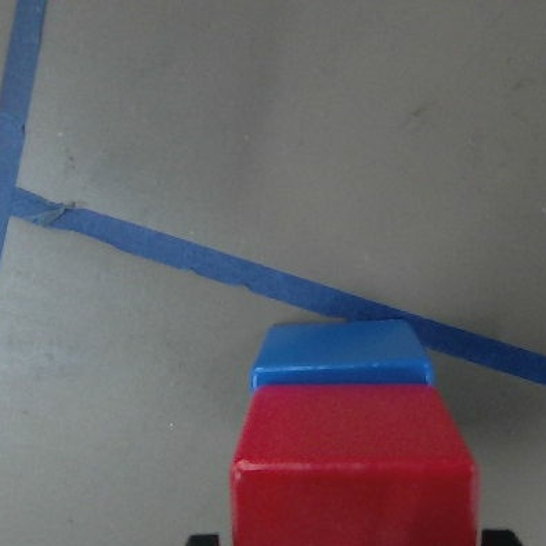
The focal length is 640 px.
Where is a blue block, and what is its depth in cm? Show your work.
Location: (379, 351)
Edge pixels: (257, 358), (423, 351)
Apparent size = √((423 - 257)² + (358 - 351)²) = 166 px
Actual size ≈ 4.7 cm
Distance from the camera = focal length × actual size / apparent size = 640 × 4.7 / 166 = 18.1 cm
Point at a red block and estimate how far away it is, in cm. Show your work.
Location: (355, 476)
Edge pixels: (234, 523), (474, 523)
Apparent size = 474 - 234 = 240 px
Actual size ≈ 4.9 cm
Distance from the camera = focal length × actual size / apparent size = 640 × 4.9 / 240 = 13.1 cm
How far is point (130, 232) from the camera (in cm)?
21.5
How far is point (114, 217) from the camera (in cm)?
21.4
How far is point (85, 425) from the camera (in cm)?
23.2
